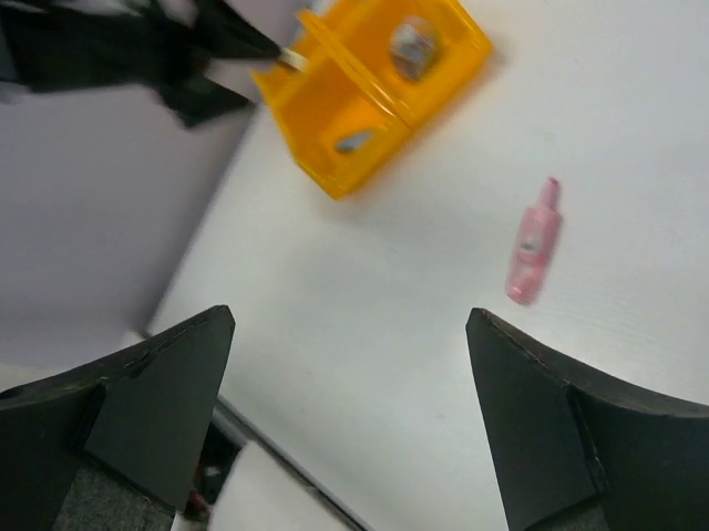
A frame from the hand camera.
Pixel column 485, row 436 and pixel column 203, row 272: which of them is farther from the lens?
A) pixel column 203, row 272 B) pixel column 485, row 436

A) pixel column 203, row 272

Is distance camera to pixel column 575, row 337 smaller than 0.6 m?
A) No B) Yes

B) Yes

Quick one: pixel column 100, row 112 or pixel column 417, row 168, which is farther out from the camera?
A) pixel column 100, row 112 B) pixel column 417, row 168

A) pixel column 100, row 112

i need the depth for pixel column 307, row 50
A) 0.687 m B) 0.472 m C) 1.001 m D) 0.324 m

A) 0.687 m

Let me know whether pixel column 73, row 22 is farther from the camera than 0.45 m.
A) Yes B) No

B) No

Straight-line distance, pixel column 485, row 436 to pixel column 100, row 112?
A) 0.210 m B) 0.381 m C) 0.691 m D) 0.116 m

C) 0.691 m

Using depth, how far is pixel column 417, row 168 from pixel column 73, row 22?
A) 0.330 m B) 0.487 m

A) 0.330 m

